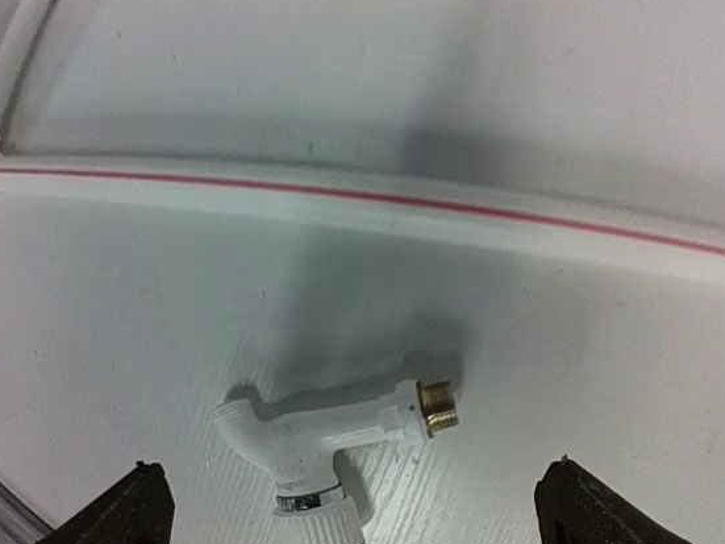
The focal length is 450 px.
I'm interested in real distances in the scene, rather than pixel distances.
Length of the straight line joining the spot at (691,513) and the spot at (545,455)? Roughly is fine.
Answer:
roughly 10 cm
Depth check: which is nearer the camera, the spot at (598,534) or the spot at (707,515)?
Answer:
the spot at (598,534)
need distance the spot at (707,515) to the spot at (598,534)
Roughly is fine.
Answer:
roughly 18 cm
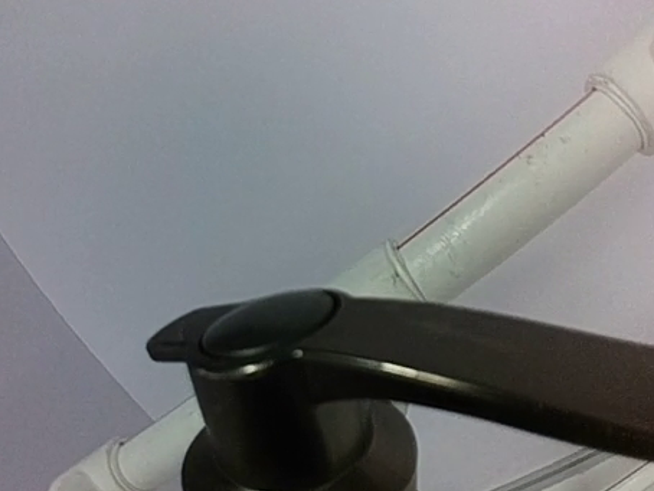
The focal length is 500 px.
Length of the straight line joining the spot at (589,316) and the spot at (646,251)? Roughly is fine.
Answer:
roughly 9 cm
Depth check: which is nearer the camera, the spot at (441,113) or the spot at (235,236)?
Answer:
the spot at (441,113)
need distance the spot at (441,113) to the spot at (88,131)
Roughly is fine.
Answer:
roughly 40 cm
